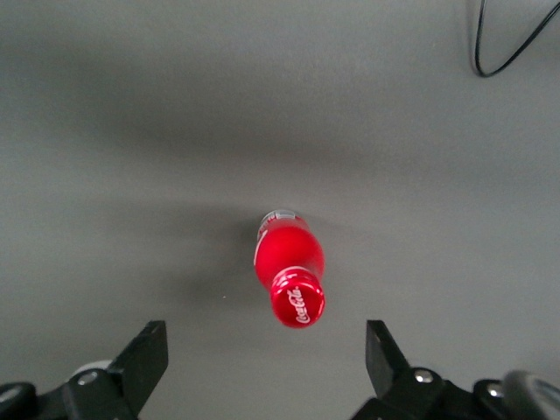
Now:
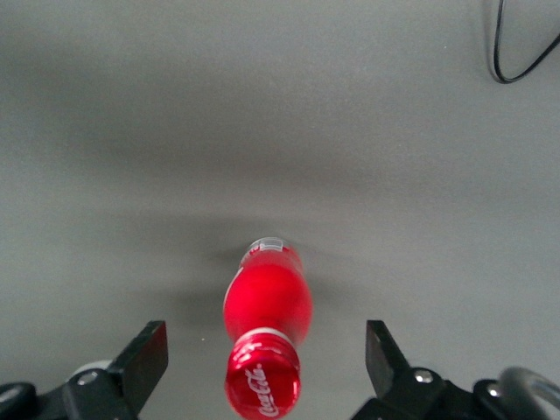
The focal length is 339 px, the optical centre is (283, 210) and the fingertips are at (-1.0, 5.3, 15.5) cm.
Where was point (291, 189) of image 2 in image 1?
[300, 168]
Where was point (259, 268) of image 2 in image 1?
[280, 230]
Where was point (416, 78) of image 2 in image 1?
[409, 72]
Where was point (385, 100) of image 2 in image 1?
[381, 91]
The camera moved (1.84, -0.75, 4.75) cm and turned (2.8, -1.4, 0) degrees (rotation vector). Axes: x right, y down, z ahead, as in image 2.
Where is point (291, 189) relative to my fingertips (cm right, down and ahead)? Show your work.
Same point in image 1: (300, 168)
Lens distortion: small
With the camera's turn undone = (300, 168) rotated by (-2.8, 1.4, 0) degrees = (308, 185)
Parallax in x = 308 - 291 = 17 px
Pixels from centre = 308 - 283 = 25 px
Depth = (focal length * move right - pixels from centre * move ahead) / parallax = (339 * 1.84 - 25 * 4.75) / 17 = (623.76 - 118.75) / 17 = 505.01 / 17 = 29.7 cm
Right of the camera = (x - centre x) * depth / focal length = (291 - 283) * 29.7 / 339 = 0.7 cm
Down from the camera = (y - centre y) * depth / focal length = (189 - 210) * 29.7 / 339 = -1.8 cm
Offset = (right, down, depth) - fingertips = (0.7, -1.8, 29.7) - (-1.0, 5.3, 15.5) = (1.7, -7.1, 14.2) cm
Between the fingers? no
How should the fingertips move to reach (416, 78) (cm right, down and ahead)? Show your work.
Same point in image 1: (409, 72)
Lens distortion: small, but there's too little parallax to triangulate reliably
Depth by eye ~ 28.6 cm
Right of the camera ~ 11.3 cm
Down from the camera ~ -11.3 cm
Offset = (right, down, depth) - fingertips = (11.3, -11.3, 28.6) - (-1.0, 5.3, 15.5) = (12.3, -16.6, 13.1) cm
Between the fingers? no
